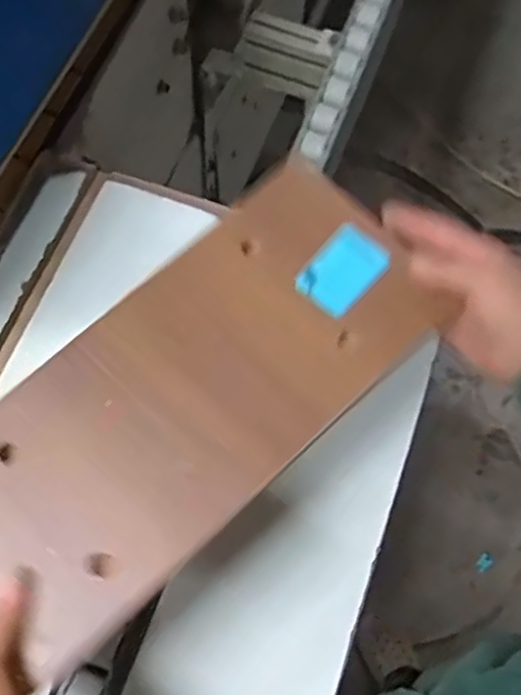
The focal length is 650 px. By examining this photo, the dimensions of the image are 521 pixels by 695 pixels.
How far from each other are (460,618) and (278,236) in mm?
1269

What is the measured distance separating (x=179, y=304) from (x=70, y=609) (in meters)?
0.213

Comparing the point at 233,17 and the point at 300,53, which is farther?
the point at 233,17

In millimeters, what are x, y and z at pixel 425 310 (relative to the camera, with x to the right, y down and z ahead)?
(112, -23, 453)

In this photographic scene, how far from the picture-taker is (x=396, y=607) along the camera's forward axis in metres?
1.433

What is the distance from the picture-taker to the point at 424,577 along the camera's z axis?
1473mm

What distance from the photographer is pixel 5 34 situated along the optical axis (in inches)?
28.92

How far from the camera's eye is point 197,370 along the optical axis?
441 millimetres

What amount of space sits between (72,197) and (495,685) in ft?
1.870

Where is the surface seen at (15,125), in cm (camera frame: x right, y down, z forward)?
(-29.2, -26.1, 78.9)

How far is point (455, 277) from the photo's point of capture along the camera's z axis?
0.447m

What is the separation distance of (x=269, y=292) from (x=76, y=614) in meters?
0.246

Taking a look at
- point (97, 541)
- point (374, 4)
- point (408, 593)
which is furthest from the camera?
point (408, 593)

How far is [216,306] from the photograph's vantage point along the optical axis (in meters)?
0.454

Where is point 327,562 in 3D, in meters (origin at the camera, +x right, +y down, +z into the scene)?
(0.056, 0.181, 0.533)

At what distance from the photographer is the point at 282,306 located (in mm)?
456

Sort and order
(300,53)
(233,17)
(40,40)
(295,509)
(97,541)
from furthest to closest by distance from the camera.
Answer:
1. (233,17)
2. (300,53)
3. (40,40)
4. (295,509)
5. (97,541)

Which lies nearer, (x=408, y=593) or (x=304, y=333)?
(x=304, y=333)

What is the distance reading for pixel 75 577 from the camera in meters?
0.386

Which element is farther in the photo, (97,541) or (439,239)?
(439,239)

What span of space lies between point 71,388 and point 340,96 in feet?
1.650

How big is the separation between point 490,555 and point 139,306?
1.319m

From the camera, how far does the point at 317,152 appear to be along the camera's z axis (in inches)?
28.88
